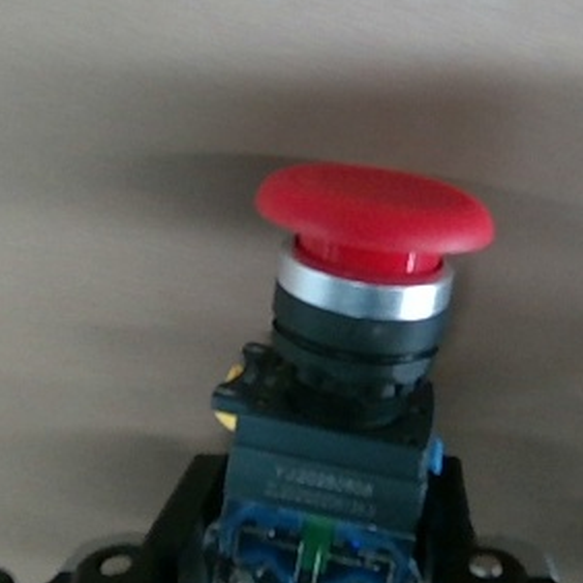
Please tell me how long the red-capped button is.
3.9 cm
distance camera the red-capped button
12.6 cm
